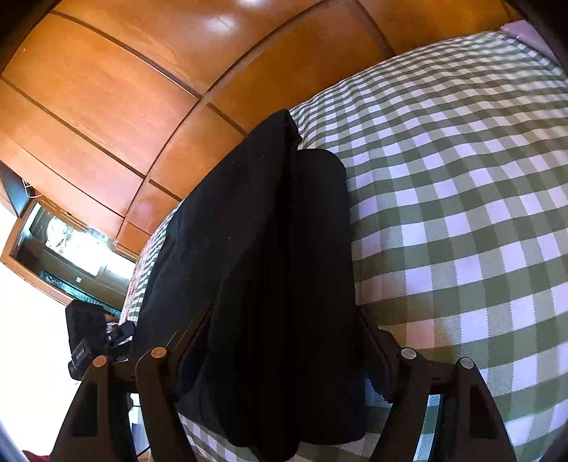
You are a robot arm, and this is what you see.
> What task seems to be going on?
Handling or folding dark fabric.
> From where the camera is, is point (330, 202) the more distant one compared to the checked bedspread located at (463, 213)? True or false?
True.
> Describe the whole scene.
A dark, folded piece of fabric rests on a surface covered with a green and white checked cloth, next to shiny brown wooden panels. Black gripper parts reach in from the bottom of the view. At the left there is a bright, reflective area and another black device.
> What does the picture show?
A dark piece of folded fabric lies on a green and white checked cloth, with black gripper fingers in the foreground.
